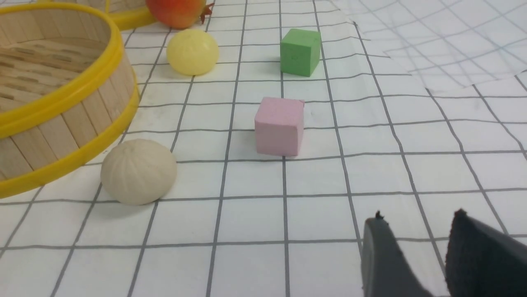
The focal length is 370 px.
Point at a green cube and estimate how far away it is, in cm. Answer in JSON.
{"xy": [301, 41], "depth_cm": 37.7}
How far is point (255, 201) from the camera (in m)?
0.273
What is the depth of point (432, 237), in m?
0.244
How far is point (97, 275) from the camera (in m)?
0.236
